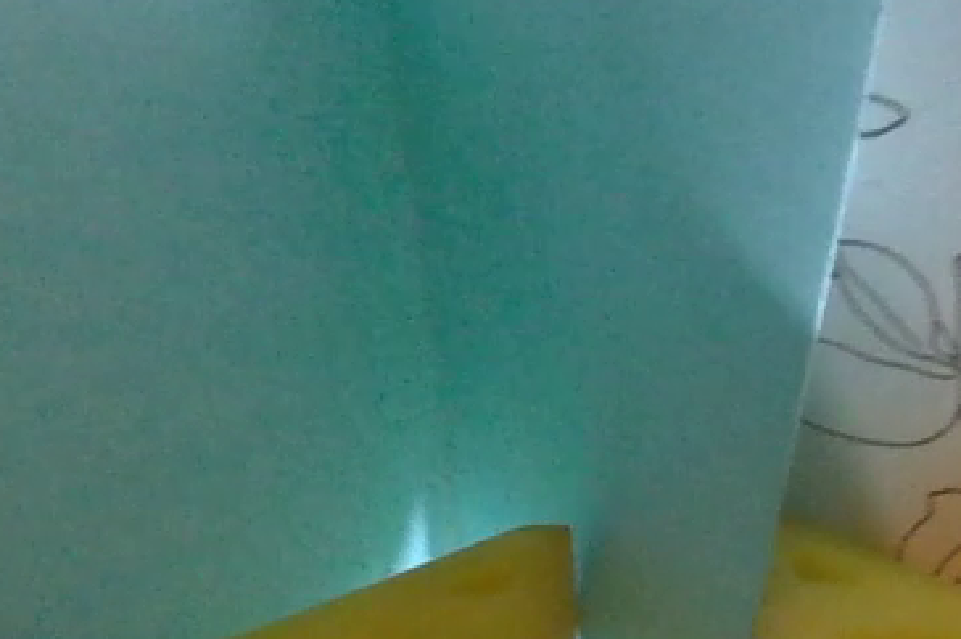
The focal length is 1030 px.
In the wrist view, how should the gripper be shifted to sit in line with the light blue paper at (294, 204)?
Left 3.0 centimetres, up 3.4 centimetres
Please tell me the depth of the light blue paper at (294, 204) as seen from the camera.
8.6 centimetres
